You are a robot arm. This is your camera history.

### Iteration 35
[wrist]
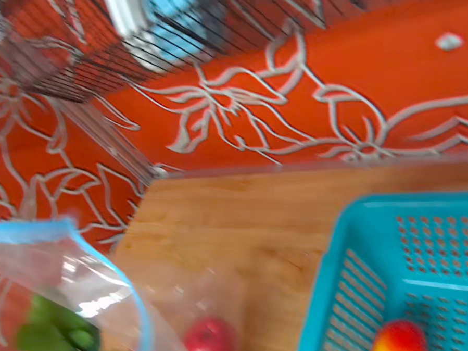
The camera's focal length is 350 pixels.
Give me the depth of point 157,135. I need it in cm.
71.9 centimetres
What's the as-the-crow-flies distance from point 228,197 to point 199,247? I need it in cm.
9.6 centimetres

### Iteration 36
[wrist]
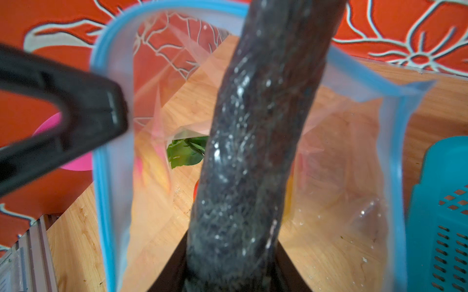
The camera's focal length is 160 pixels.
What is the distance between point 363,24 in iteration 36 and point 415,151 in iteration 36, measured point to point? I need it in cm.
25.3 centimetres
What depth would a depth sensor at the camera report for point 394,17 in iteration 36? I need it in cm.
29.9 centimetres
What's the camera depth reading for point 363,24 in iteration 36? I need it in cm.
33.4 centimetres
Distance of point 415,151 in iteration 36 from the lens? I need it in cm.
24.8 centimetres
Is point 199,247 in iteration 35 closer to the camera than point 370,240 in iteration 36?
no
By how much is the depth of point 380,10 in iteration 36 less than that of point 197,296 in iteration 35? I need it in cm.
21.4 centimetres
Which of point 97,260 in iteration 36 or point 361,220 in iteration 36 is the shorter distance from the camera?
point 361,220 in iteration 36
